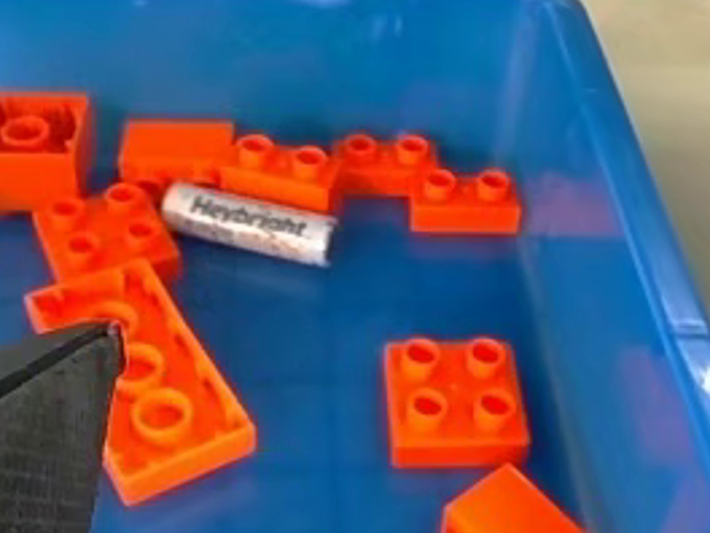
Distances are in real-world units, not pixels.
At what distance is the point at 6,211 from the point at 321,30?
98mm

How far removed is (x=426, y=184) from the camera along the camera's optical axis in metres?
0.291

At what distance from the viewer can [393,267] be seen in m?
0.283

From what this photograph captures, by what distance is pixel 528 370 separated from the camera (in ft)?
0.839

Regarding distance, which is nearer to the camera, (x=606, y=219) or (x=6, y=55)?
(x=606, y=219)

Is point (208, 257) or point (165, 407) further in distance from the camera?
point (208, 257)

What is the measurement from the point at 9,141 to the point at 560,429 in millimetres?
161

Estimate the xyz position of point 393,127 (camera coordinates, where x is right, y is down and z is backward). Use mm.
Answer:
(11, -40, -311)

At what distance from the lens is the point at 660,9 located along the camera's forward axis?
1.397 ft

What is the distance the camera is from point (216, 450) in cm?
22.2

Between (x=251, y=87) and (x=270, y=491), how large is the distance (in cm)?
12.4

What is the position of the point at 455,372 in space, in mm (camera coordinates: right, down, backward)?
(23, 24, -242)

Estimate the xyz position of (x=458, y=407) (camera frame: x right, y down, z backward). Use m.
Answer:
(0.023, 0.031, -0.235)

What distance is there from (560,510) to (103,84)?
0.556 ft

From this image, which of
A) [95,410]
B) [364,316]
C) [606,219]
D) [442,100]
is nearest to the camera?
[95,410]

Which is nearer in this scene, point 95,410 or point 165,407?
point 95,410

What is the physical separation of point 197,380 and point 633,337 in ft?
0.312

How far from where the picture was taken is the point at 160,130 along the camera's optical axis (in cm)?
29.8

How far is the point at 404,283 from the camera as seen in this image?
0.278 metres

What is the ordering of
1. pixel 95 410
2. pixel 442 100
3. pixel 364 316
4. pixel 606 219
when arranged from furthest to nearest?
pixel 442 100
pixel 364 316
pixel 606 219
pixel 95 410

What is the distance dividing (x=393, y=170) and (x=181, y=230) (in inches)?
2.45

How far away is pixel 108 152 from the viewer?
1.005ft

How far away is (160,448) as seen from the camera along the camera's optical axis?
0.726 feet
